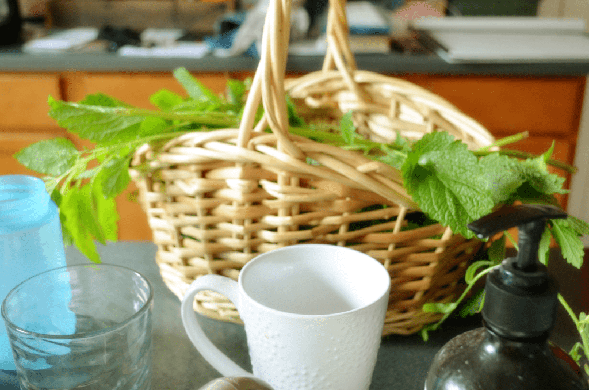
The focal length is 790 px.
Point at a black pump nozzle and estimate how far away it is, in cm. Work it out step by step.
Location: (519, 274)
Opposite edges: (519, 205), (520, 337)
Size in the image = √((520 − 519)² + (337 − 205)²) = 132 px
Physical size ≈ 6.6 cm
Depth = focal length × physical size / size in the image = 790 × 6.6 / 132 = 39.5 cm
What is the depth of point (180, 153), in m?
0.483
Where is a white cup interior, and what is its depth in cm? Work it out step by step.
Location: (314, 279)
Opposite edges: (240, 279), (390, 280)
Size in the image = √((390 − 240)² + (280 − 279)²) = 150 px
Physical size ≈ 8.9 cm
Depth = focal length × physical size / size in the image = 790 × 8.9 / 150 = 46.9 cm
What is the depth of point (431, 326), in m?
0.498
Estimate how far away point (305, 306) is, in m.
0.484
